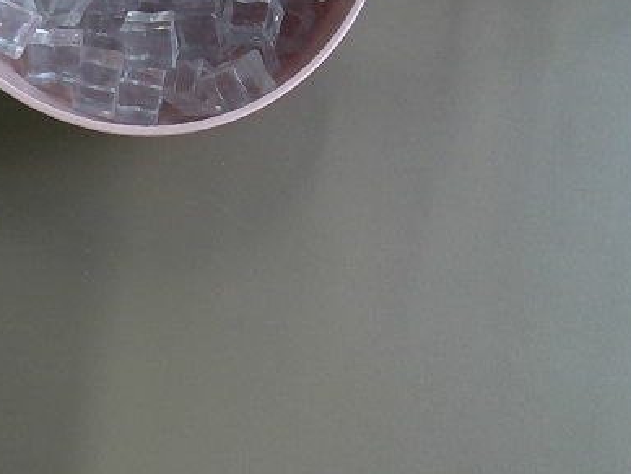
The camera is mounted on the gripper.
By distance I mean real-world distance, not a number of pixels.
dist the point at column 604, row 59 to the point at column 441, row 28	9.2 cm
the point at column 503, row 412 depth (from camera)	41.0 cm
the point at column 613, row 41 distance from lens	43.6 cm
